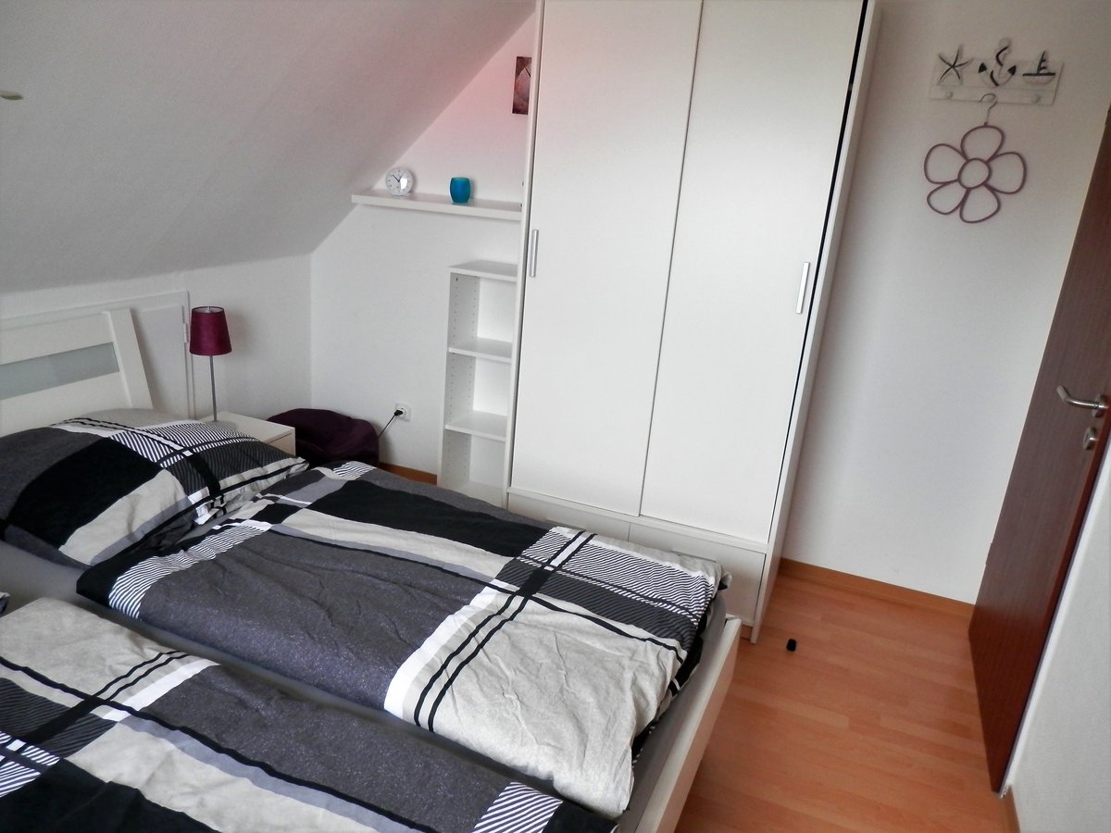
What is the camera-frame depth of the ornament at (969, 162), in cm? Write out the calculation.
Edge pixels: (925, 201), (1006, 137)
Real span across the view ≈ 33.1 cm
Span in the image = √((1006 − 925)² + (201 − 137)²) = 103 px
Focal length ≈ 800 px
Distance = focal length × real span ÷ span in the image = 800 × 33.1 ÷ 103 = 257.1 cm
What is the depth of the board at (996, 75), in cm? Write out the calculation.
Edge pixels: (934, 66), (1061, 74)
Real span across the view ≈ 39.5 cm
Span in the image = √((1061 − 934)² + (74 − 66)²) = 127 px
Distance = focal length × real span ÷ span in the image = 800 × 39.5 ÷ 127 = 248.8 cm
